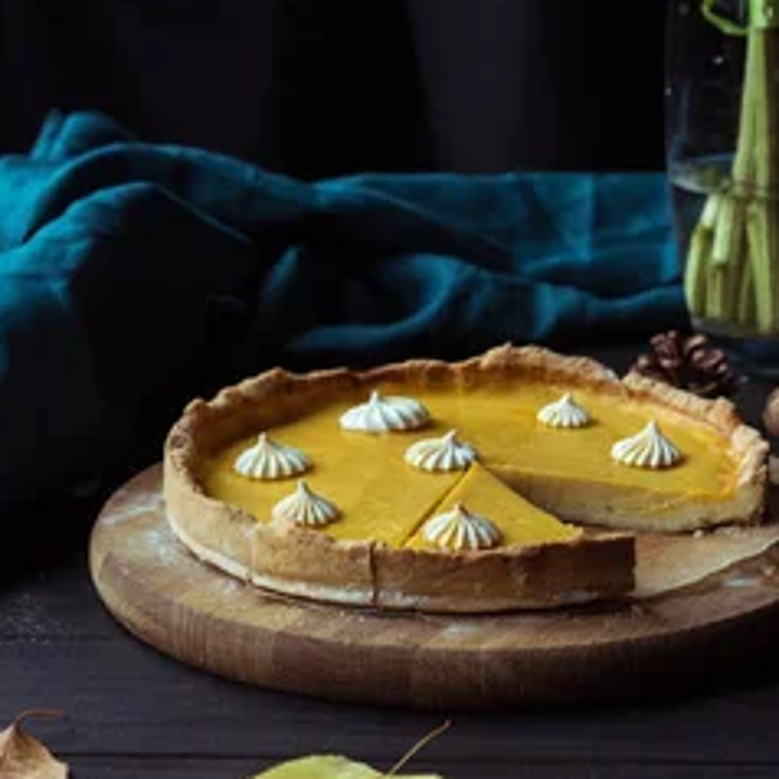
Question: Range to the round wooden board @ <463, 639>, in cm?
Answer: 152cm

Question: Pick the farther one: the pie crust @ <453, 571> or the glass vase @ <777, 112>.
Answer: the glass vase

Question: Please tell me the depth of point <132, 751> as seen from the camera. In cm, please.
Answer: 149cm

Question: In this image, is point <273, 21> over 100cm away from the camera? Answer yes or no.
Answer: yes

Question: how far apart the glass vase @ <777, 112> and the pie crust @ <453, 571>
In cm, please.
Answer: 43cm

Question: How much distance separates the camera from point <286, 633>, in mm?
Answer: 1528mm

